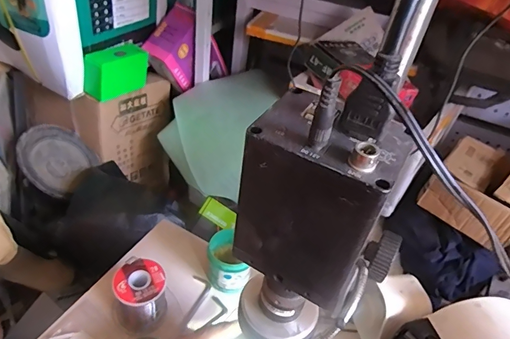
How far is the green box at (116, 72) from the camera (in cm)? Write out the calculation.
Opposite edges: (83, 72), (147, 72)
Real size ≈ 15.9 cm
Size in the image = 147 - 83 = 64 px
Focal length ≈ 390 px
Distance from the camera = focal length · real size / size in the image = 390 · 15.9 / 64 = 96.9 cm
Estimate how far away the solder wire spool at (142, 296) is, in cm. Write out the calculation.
Opposite edges: (139, 257), (139, 334)
Real size ≈ 9.5 cm
Size in the image = 334 - 257 = 77 px
Distance from the camera = focal length · real size / size in the image = 390 · 9.5 / 77 = 48.1 cm
